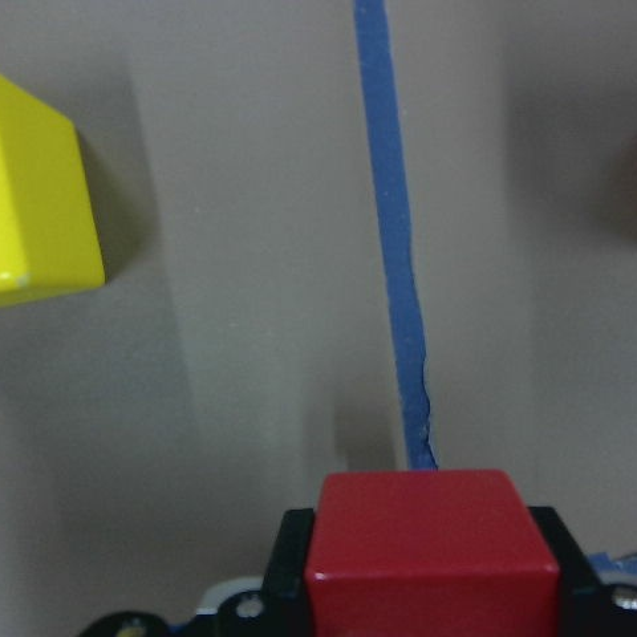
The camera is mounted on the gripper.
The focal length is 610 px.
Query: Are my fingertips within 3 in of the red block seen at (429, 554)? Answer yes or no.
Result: yes
